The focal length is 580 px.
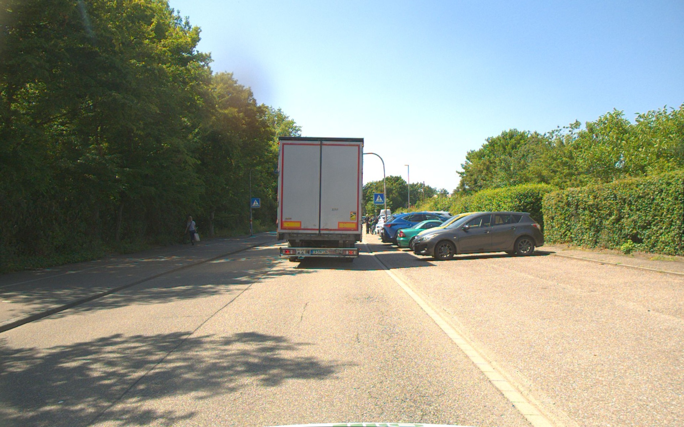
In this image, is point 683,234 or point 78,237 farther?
point 78,237

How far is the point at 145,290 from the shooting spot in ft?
45.5

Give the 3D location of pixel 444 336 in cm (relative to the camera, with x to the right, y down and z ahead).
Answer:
(126, 158, 752)

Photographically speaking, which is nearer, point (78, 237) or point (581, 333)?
point (581, 333)

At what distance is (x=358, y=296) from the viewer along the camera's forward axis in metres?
11.5

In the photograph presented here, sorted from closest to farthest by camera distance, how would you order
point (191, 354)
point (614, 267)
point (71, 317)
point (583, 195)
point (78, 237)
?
point (191, 354) < point (71, 317) < point (614, 267) < point (583, 195) < point (78, 237)

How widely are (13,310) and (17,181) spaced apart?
246 inches

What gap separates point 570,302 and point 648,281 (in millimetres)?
2472

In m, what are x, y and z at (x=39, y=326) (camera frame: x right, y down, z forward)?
(-5.25, 1.89, 9.79)

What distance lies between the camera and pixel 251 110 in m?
45.9

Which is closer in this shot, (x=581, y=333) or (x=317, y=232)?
(x=581, y=333)

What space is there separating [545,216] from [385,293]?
14594mm

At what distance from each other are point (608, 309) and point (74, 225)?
67.7 feet

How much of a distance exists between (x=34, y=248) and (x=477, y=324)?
17.2 meters

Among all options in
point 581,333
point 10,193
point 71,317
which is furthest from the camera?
point 10,193

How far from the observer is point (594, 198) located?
19257 mm

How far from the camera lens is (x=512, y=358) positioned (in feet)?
20.7

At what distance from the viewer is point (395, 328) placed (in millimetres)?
8086

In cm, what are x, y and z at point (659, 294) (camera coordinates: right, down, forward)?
(536, 139, 990)

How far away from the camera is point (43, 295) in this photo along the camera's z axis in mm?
13283

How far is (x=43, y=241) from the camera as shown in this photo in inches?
788

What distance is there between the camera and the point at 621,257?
16543 millimetres

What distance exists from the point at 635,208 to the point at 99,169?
765 inches
